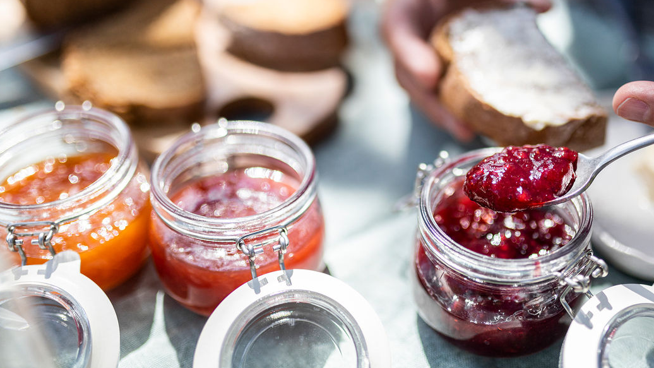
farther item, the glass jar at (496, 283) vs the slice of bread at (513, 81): The slice of bread
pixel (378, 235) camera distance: 40.9cm
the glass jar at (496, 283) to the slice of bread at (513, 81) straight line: 12.9cm
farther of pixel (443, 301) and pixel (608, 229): Pixel (608, 229)
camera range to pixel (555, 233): 34.0cm
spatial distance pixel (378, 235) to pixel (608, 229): 11.8cm
